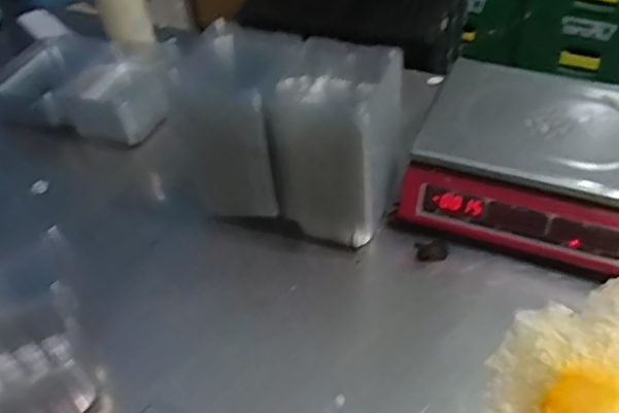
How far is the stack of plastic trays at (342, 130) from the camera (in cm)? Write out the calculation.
Endpoints: (332, 39), (332, 242)
True size ≈ 24.7 cm
Size in pixels = 242 - 39 = 203 px
Focal length ≈ 610 px
Depth = focal length × true size / size in pixels = 610 × 24.7 / 203 = 74.2 cm
